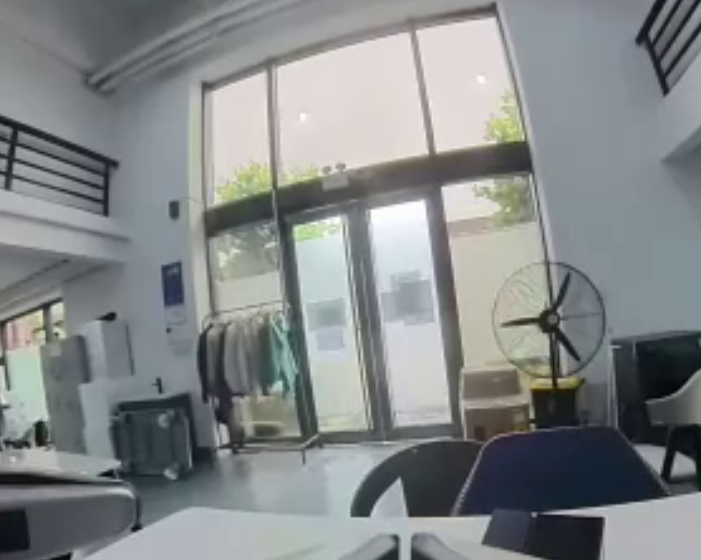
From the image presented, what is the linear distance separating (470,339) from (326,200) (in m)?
1.943

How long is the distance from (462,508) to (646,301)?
116.33 inches

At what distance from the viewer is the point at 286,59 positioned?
14.139 ft

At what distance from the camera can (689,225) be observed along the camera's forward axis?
2503 millimetres

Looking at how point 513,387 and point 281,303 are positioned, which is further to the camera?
point 281,303

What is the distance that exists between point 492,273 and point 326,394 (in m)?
1.974

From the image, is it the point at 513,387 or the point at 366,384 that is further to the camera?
the point at 366,384

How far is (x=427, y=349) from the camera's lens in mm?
3415

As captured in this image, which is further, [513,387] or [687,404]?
[513,387]

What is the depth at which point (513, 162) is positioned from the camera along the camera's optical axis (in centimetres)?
334.5

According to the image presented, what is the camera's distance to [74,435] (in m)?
3.701

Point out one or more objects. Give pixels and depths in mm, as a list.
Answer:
- phone [545, 536]: 273 mm

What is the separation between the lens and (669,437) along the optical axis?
2.983ft

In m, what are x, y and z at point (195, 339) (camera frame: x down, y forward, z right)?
(0.564, 3.812, -1.588)

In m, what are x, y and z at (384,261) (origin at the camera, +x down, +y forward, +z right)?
(-0.185, 3.669, 0.320)

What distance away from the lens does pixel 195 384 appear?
3.746 m

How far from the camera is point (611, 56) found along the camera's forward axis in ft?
9.558

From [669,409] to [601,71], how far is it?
316.6 cm
